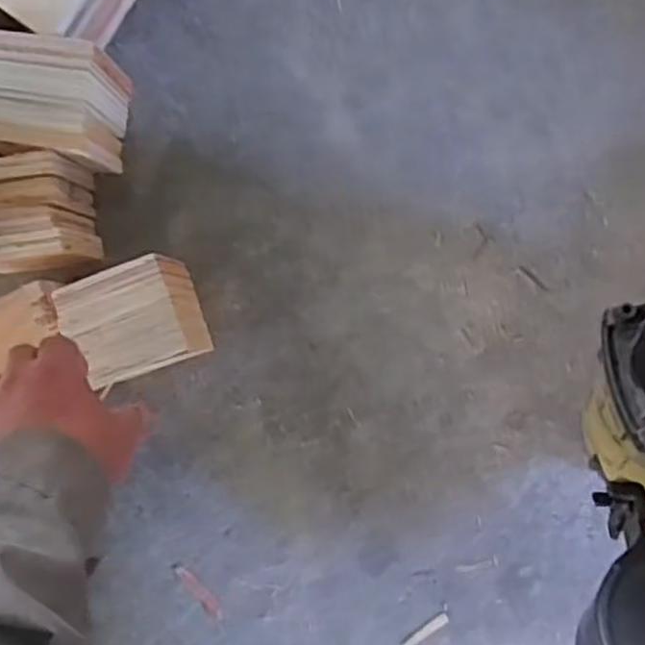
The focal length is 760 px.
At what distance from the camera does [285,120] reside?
0.664m

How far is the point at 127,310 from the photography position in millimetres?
571

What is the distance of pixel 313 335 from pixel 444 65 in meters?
0.246

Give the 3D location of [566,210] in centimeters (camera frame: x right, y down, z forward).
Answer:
(19.7, -8.9, 63.7)

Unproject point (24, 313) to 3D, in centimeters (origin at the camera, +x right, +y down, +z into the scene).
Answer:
(-23.3, -0.6, 58.2)

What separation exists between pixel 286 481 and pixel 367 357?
0.419 ft

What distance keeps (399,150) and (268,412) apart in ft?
0.809

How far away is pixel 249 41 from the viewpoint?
0.667m

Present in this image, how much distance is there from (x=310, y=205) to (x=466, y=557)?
12.87 inches

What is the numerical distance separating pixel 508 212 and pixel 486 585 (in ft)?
1.024

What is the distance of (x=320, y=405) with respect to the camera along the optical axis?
64.7 cm

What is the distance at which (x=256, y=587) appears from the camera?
25.54 inches

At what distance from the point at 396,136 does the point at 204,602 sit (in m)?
0.434

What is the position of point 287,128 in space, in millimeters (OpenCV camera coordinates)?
(-31, -165, 664)

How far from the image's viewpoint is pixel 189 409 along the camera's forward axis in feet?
2.155

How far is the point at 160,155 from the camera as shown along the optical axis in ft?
2.194

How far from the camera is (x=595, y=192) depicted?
636mm

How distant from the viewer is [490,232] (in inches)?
25.23
